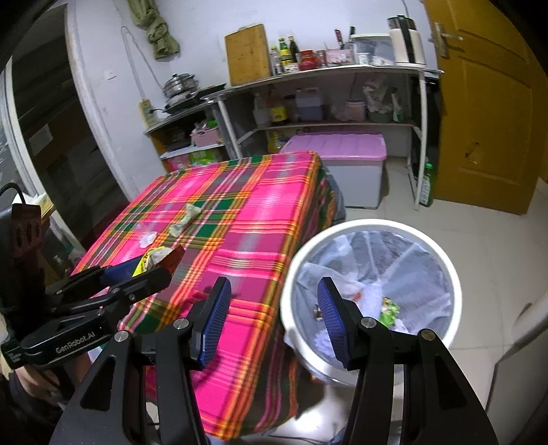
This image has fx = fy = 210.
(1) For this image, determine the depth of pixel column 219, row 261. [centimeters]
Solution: Pixel column 219, row 261 sits about 29.1 centimeters away.
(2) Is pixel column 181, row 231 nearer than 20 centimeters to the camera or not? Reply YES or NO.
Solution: NO
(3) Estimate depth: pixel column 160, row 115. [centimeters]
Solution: Maybe 130.6 centimeters.
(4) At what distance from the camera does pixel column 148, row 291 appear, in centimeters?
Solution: Its depth is about 13.0 centimeters.
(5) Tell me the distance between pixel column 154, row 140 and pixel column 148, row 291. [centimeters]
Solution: Around 161.7 centimeters, point to point.
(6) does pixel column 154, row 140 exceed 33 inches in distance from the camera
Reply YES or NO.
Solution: YES
